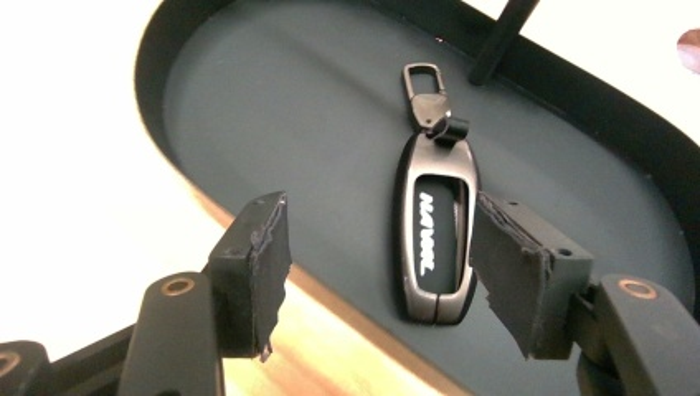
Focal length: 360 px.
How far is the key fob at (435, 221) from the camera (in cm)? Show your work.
Real size ≈ 8.2 cm
Edges: (432, 322), (438, 144)
Apparent size = √((438 − 432)² + (322 − 144)²) = 178 px
Depth = focal length × real size / apparent size = 360 × 8.2 / 178 = 16.6 cm
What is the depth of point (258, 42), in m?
0.21
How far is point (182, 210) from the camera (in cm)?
17.6
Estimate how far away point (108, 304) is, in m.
0.16
